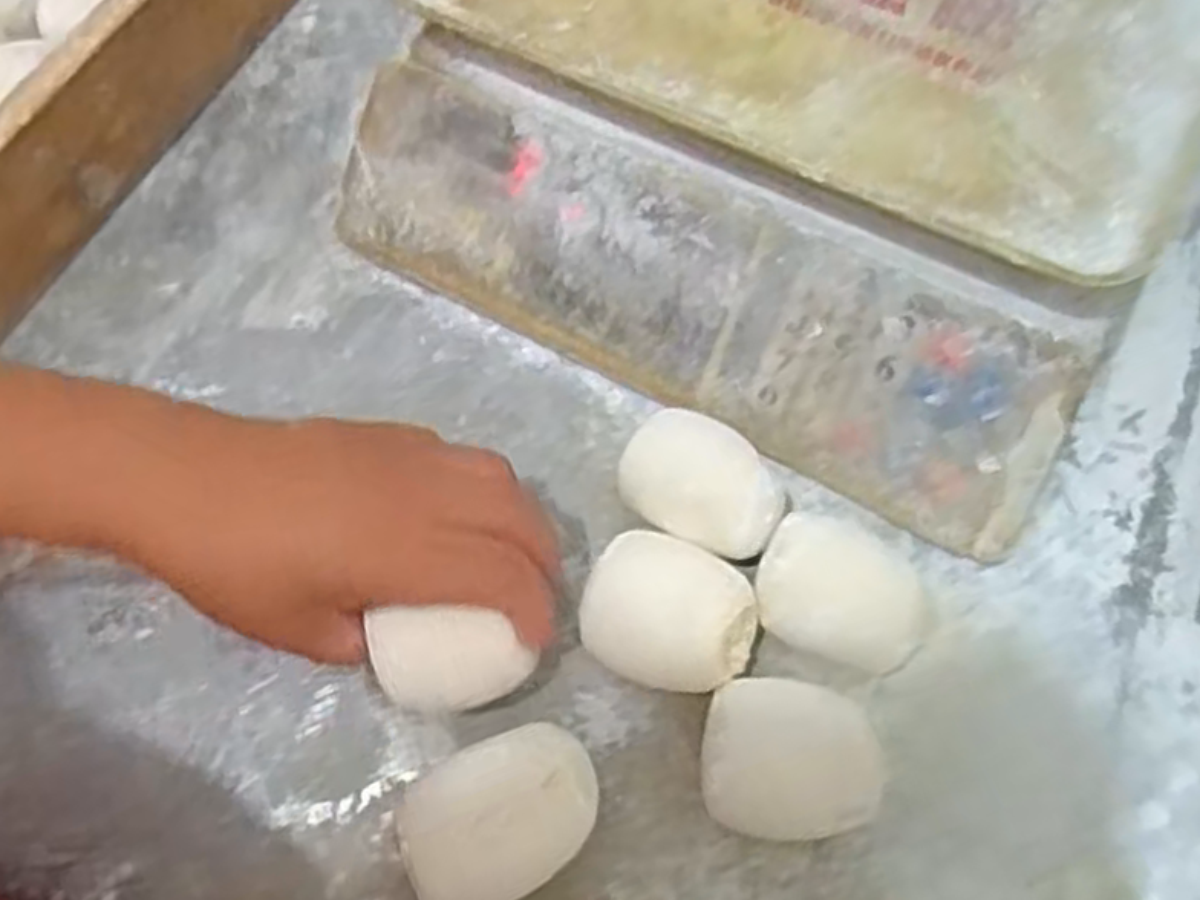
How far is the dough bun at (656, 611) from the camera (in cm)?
38.8
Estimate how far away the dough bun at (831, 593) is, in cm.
39.2
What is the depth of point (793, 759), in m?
0.350
